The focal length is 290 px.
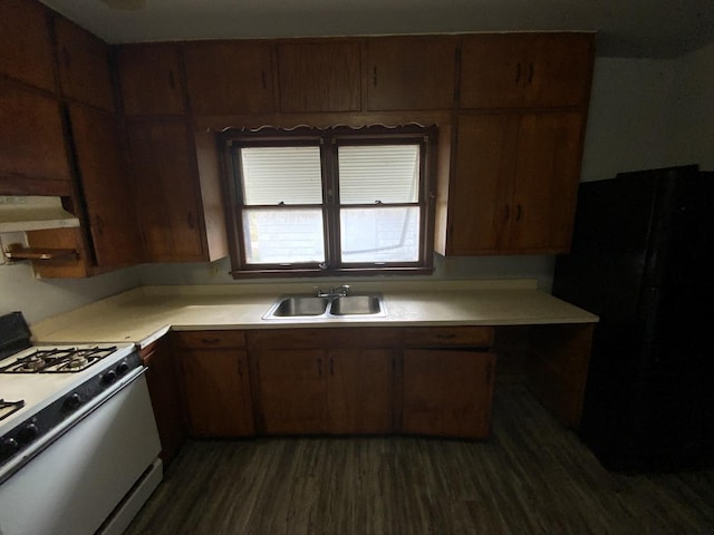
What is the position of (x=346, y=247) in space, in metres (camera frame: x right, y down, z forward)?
(-0.09, -0.16, 2.36)

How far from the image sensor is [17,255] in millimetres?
1497

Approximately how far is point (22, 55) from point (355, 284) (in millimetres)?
2118

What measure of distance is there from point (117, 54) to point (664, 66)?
3612mm

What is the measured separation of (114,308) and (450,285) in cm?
249

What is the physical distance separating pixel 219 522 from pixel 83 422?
0.83 meters

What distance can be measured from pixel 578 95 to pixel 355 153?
56.7 inches

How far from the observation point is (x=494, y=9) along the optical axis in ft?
5.10

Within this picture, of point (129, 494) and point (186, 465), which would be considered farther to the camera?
point (186, 465)

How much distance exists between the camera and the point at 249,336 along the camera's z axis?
6.00 feet

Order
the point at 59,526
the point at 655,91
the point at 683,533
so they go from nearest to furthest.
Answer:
the point at 59,526
the point at 683,533
the point at 655,91

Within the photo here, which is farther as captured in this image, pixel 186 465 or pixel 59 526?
pixel 186 465

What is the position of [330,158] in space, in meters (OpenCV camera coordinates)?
(-0.20, -0.81, 2.19)

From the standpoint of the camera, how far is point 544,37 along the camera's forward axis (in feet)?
5.75

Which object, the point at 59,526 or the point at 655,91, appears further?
the point at 655,91

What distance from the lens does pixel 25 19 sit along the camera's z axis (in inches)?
52.6

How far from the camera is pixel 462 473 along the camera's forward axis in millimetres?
1740

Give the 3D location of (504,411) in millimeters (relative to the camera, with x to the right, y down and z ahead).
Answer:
(1117, 1092, 2227)

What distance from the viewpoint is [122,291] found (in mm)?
2219

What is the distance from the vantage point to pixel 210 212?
6.75 ft

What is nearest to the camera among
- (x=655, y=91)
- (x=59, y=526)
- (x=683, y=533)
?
(x=59, y=526)

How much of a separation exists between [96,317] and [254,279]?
3.33 feet

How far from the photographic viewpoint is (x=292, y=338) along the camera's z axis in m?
1.84
